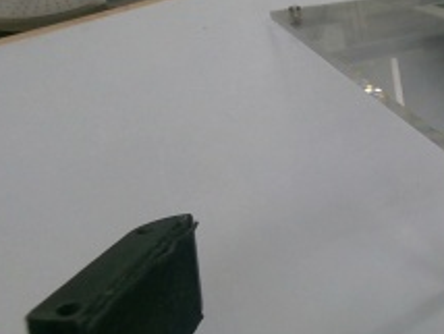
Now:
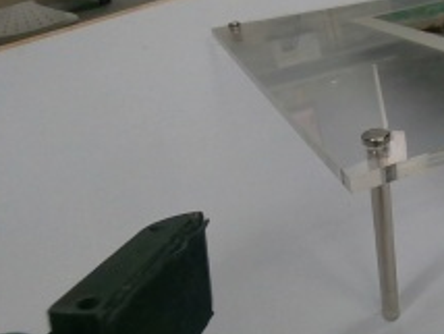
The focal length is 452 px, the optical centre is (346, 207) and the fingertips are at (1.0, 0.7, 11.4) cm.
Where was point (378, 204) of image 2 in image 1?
out of view
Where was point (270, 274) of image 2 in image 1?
[347, 247]
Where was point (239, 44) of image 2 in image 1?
[298, 27]
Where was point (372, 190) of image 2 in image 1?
out of view
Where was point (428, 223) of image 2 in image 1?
out of view
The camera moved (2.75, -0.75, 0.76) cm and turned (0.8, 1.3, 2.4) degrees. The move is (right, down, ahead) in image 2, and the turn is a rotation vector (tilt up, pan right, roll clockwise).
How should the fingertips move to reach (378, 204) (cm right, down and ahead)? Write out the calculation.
Same point in image 1: out of view, so can't triangulate
Estimated depth ≈ 14.0 cm
Right of the camera = (x - centre x) × depth / focal length = (378 - 346) × 14.0 / 452 = 1.0 cm
Down from the camera = (y - centre y) × depth / focal length = (204 - 207) × 14.0 / 452 = -0.1 cm
From the fingertips = (right, down, depth) - fingertips = (1.0, -0.1, 14.0) - (1.0, 0.7, 11.4) = (0.0, -0.8, 2.6) cm
If I closed now, would that point be between the fingertips? no
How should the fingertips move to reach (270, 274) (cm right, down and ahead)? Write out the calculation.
Same point in image 1: (347, 247)
Lens distortion: small
With the camera's turn undone = (347, 247) rotated by (-0.8, -1.3, -2.4) degrees = (339, 254)
Disparity in x = 339 - 270 = 69 px
Pixels from centre = 339 - 346 = -7 px
Depth = (focal length × move right - pixels from centre × move ahead) / disparity = (452 × 2.75 - (-7) × 0.76) / 69 = (1243 - (-5.32)) / 69 = 1248.32 / 69 = 18.1 cm
Right of the camera = (x - centre x) × depth / focal length = (270 - 346) × 18.1 / 452 = -3.0 cm
Down from the camera = (y - centre y) × depth / focal length = (274 - 207) × 18.1 / 452 = 2.7 cm
From the fingertips = (right, down, depth) - fingertips = (-3.0, 2.7, 18.1) - (1.0, 0.7, 11.4) = (-4.0, 2.0, 6.7) cm
If I closed now, would that point be between the fingertips? no
